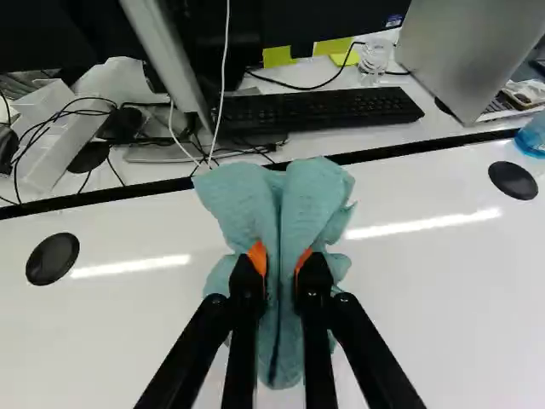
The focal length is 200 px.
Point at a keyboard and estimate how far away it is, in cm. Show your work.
Location: (249, 115)
Edge pixels: (222, 117), (418, 105)
Size in the image = √((418 - 222)² + (117 - 105)²) = 196 px
Actual size ≈ 41.5 cm
Distance from the camera = focal length · actual size / size in the image = 200 · 41.5 / 196 = 42.3 cm
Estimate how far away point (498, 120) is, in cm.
43.2
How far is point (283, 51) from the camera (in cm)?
38.4
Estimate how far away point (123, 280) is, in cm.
30.3
